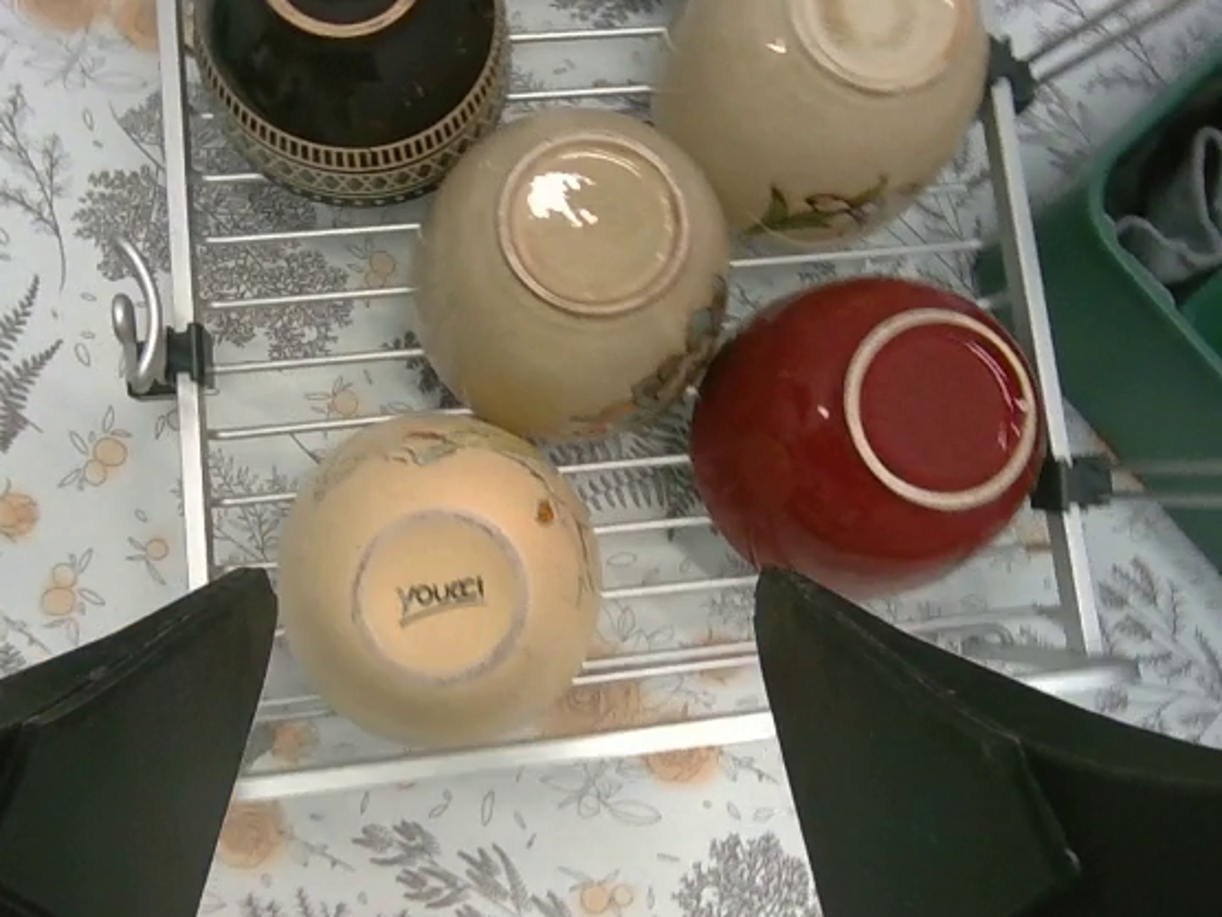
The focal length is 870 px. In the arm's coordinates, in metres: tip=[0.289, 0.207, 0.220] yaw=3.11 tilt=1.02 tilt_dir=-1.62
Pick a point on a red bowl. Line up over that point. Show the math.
Red bowl: pixel (867, 445)
Going straight down, the gripper lands at: (504, 595)
Error right in the picture ≈ 0.106 m
Error up in the picture ≈ 0.043 m
Picture right, in the arm's axes = (cos(yaw), sin(yaw)) = (cos(3.11), sin(3.11)) = (-1.000, 0.032)
Picture up, in the arm's axes = (-sin(yaw), cos(yaw)) = (-0.032, -1.000)
Move = error right × picture right + error up × picture up = 0.106 × (-1.000, 0.032) + 0.043 × (-0.032, -1.000) = (-0.107, -0.040) m
Target = tip + move = (0.289, 0.207) + (-0.107, -0.040) = (0.182, 0.167) m
Length of the move = √((-0.107)² + (-0.040)²) = 0.114 m
Lined up to begin with (within 0.02 m)? 0.114 ≥ 0.02, so no
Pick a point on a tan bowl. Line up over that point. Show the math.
Tan bowl: pixel (438, 553)
Going straight down, the gripper lands at: (504, 595)
Error right in the picture ≈ -0.018 m
Error up in the picture ≈ 0.011 m
Picture right, in the arm's axes = (cos(yaw), sin(yaw)) = (cos(3.11), sin(3.11)) = (-1.000, 0.032)
Picture up, in the arm's axes = (-sin(yaw), cos(yaw)) = (-0.032, -1.000)
Move = error right × picture right + error up × picture up = -0.018 × (-1.000, 0.032) + 0.011 × (-0.032, -1.000) = (0.018, -0.012) m
Target = tip + move = (0.289, 0.207) + (0.018, -0.012) = (0.307, 0.195) m
Length of the move = √(0.018² + (-0.012)²) = 0.022 m
Lined up to begin with (within 0.02 m)? 0.022 ≥ 0.02, so no
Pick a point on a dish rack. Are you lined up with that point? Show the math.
Dish rack: pixel (1062, 658)
Going straight down, the gripper lands at: (504, 595)
Error right in the picture ≈ 0.190 m
Error up in the picture ≈ -0.020 m
Picture right, in the arm's axes = (cos(yaw), sin(yaw)) = (cos(3.11), sin(3.11)) = (-1.000, 0.032)
Picture up, in the arm's axes = (-sin(yaw), cos(yaw)) = (-0.032, -1.000)
Move = error right × picture right + error up × picture up = 0.190 × (-1.000, 0.032) + (-0.020) × (-0.032, -1.000) = (-0.189, 0.026) m
Target = tip + move = (0.289, 0.207) + (-0.189, 0.026) = (0.100, 0.233) m
Length of the move = √((-0.189)² + 0.026²) = 0.191 m
Lined up (within 0.02 m)? 0.191 ≥ 0.02, so no
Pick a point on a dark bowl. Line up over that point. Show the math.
Dark bowl: pixel (350, 53)
Going straight down, the gripper lands at: (504, 595)
Error right in the picture ≈ -0.048 m
Error up in the picture ≈ 0.161 m
Picture right, in the arm's axes = (cos(yaw), sin(yaw)) = (cos(3.11), sin(3.11)) = (-1.000, 0.032)
Picture up, in the arm's axes = (-sin(yaw), cos(yaw)) = (-0.032, -1.000)
Move = error right × picture right + error up × picture up = -0.048 × (-1.000, 0.032) + 0.161 × (-0.032, -1.000) = (0.043, -0.163) m
Target = tip + move = (0.289, 0.207) + (0.043, -0.163) = (0.332, 0.044) m
Length of the move = √(0.043² + (-0.163)²) = 0.169 m
Lined up to begin with (within 0.02 m)? 0.169 ≥ 0.02, so no
